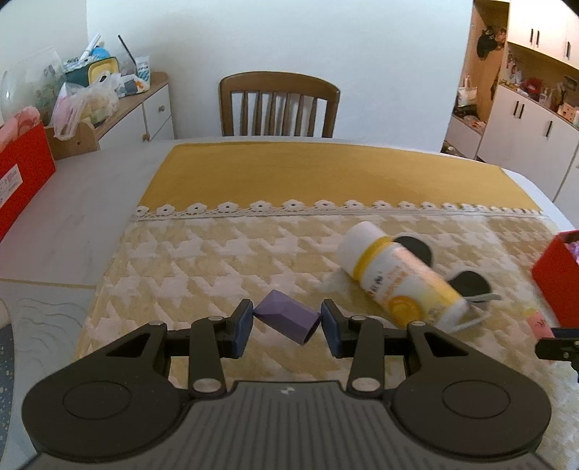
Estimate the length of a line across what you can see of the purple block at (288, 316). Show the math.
True size ≈ 3.3 cm
Endpoints: (261, 300), (314, 331)
Size in the image = √((314 - 261)² + (331 - 300)²) = 61 px
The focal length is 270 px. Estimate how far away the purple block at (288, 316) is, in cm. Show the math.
Distance from the camera = focal length · true size / size in the image = 270 · 3.3 / 61 = 14.6 cm
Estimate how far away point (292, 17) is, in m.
0.73
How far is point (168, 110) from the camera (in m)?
0.85
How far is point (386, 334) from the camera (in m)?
0.09
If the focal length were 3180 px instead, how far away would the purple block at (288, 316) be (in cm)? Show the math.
Distance from the camera = focal length · true size / size in the image = 3180 · 3.3 / 61 = 172.0 cm
